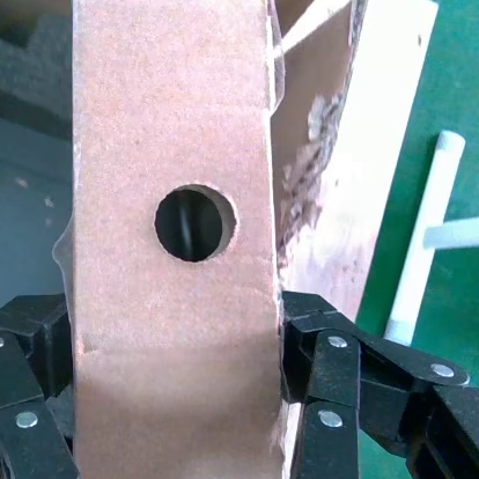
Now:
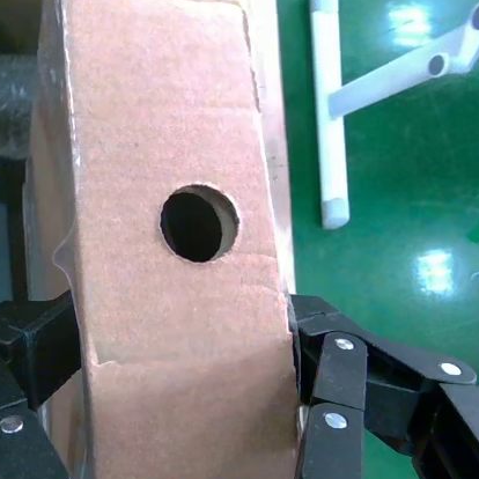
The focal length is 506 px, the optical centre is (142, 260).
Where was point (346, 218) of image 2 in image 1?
[407, 343]
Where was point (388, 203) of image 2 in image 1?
[454, 345]
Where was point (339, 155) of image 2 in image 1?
[419, 283]
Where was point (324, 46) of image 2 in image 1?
[437, 182]
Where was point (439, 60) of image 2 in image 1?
out of view
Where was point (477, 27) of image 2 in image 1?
out of view
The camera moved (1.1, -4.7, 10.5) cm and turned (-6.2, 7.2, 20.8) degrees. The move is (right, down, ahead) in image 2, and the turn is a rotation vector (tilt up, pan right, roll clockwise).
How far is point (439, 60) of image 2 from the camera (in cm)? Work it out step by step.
Same point in image 1: out of view, so can't triangulate
Estimated depth ≈ 77.8 cm
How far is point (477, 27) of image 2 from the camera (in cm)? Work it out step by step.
Same point in image 1: out of view, so can't triangulate
Estimated depth ≈ 73.8 cm
